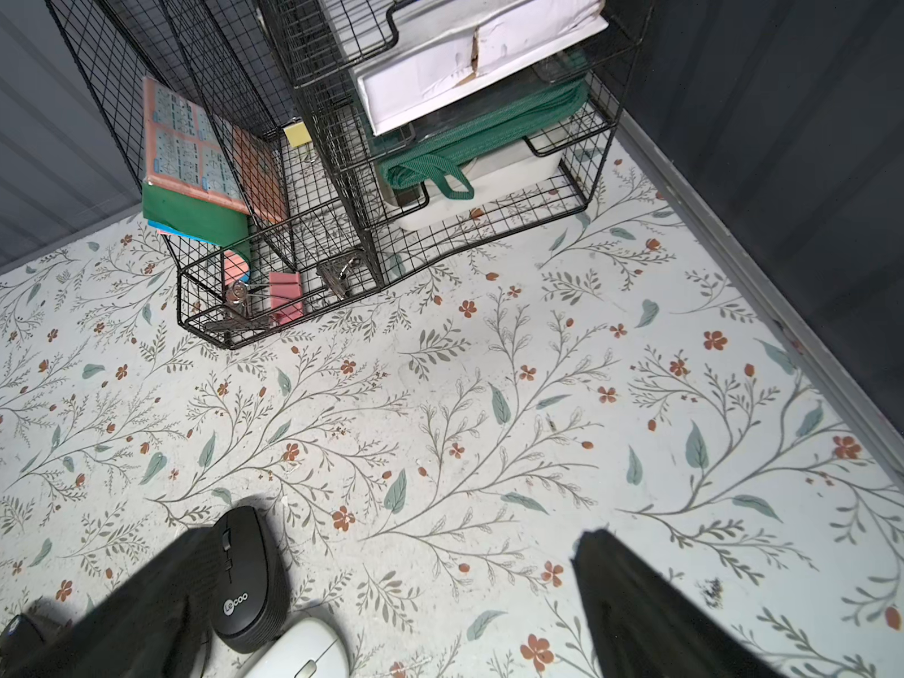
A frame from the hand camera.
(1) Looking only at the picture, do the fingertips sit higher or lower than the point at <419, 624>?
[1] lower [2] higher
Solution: 2
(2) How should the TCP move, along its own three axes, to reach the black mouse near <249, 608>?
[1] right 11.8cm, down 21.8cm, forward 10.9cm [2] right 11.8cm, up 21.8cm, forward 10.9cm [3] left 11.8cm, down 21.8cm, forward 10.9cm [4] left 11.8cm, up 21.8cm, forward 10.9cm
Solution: 3
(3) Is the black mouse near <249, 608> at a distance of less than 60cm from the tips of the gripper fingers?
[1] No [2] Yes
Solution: 2
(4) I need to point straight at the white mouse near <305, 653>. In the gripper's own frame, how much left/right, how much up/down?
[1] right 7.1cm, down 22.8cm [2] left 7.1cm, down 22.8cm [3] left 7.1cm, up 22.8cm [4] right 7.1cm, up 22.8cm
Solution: 2
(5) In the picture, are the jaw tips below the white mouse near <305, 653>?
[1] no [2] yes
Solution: 1
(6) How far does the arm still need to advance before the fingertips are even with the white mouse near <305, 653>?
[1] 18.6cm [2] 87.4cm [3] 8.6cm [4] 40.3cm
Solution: 3
